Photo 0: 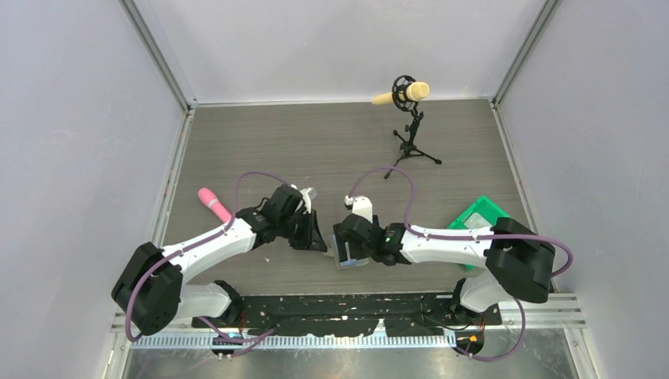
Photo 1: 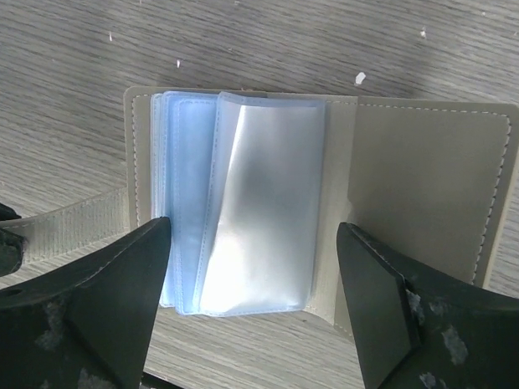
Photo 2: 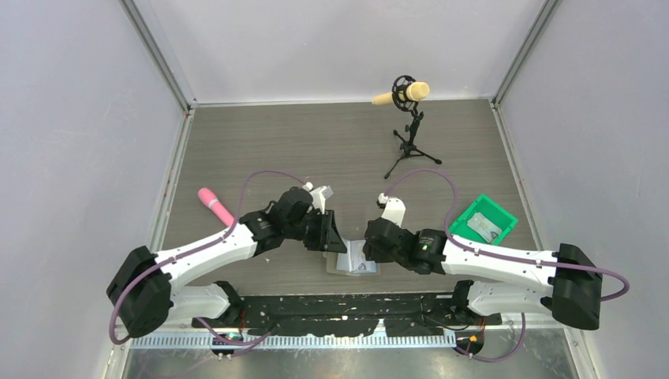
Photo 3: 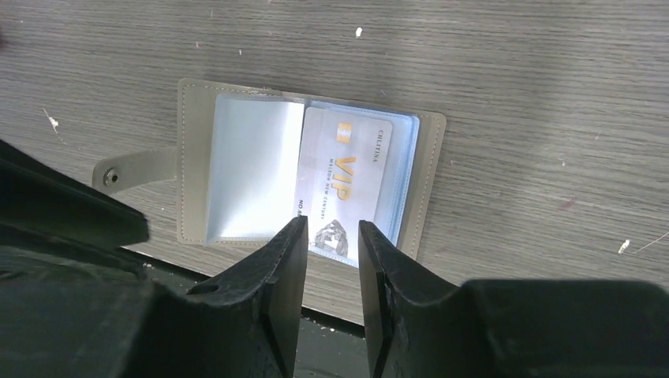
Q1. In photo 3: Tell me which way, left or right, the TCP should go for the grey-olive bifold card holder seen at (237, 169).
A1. The answer is left.

